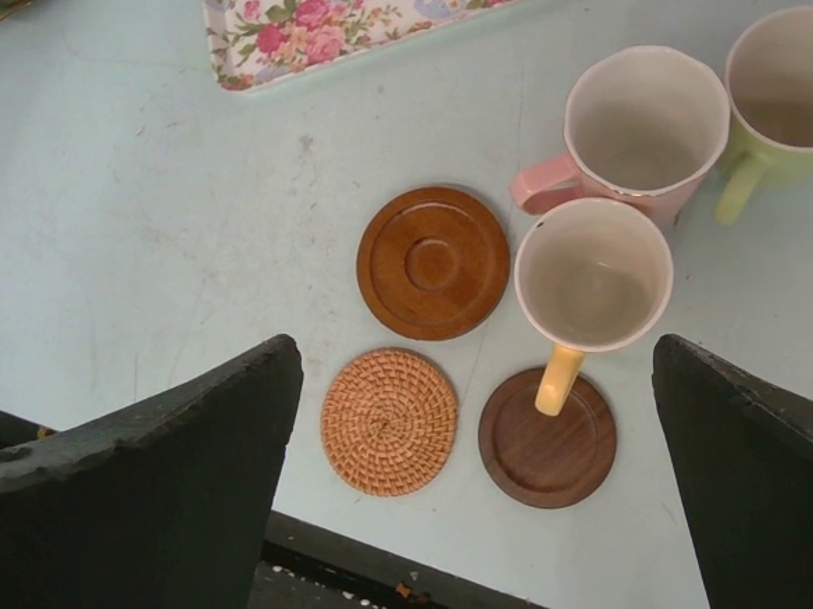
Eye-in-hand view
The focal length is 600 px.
For the woven coaster at (391, 408), is its width over 200 millimetres? no
Could you estimate how far the dark wooden coaster at (546, 455) is from the camera? Reply in plain English. Relative to the camera, the dark wooden coaster at (546, 455) sits at a depth of 388 millimetres.
closer one? the pink mug at (649, 100) / the woven coaster at (391, 408)
Reply in plain English. Of the two, the pink mug at (649, 100) and the woven coaster at (391, 408), the one nearest the camera is the pink mug.
